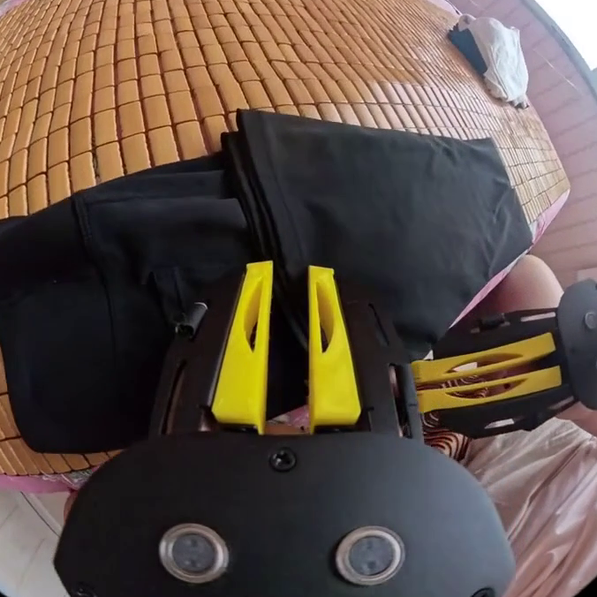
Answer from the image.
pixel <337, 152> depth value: 19.6cm
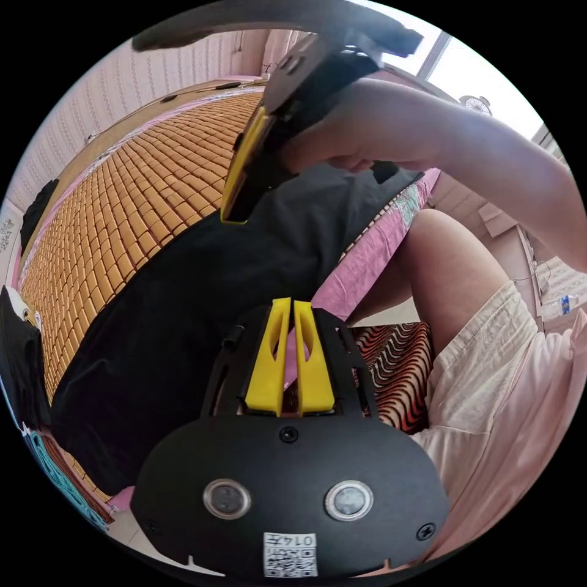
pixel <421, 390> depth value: 19.9cm
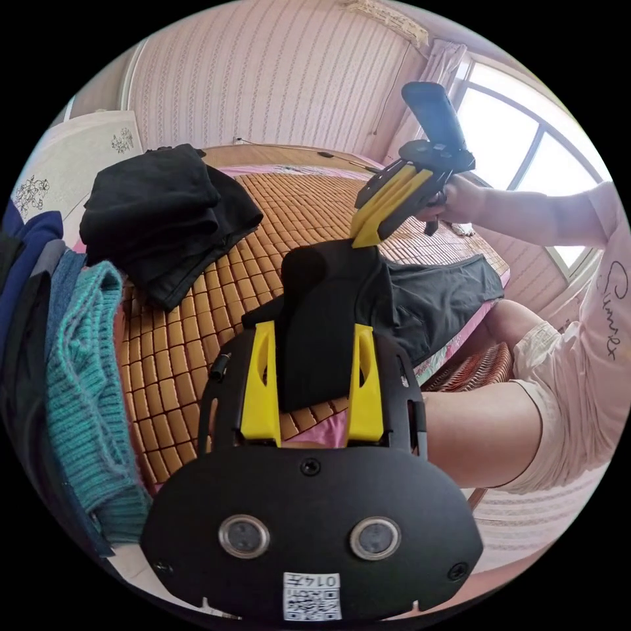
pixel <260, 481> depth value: 4.0cm
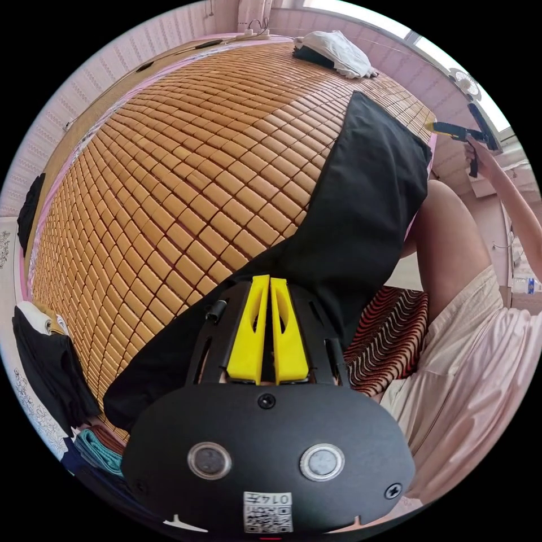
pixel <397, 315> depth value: 28.3cm
